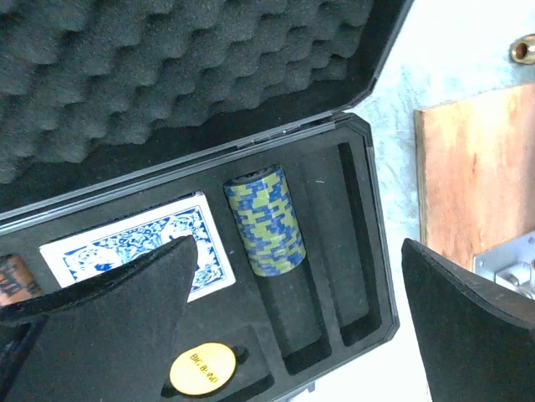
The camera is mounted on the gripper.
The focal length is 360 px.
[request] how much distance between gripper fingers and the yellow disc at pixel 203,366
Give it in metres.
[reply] ~0.181 metres
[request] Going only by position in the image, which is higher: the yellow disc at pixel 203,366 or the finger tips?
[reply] the finger tips
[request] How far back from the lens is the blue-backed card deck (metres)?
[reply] ~0.201 metres
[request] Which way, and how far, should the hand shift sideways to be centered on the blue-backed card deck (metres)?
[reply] 0.117 metres left
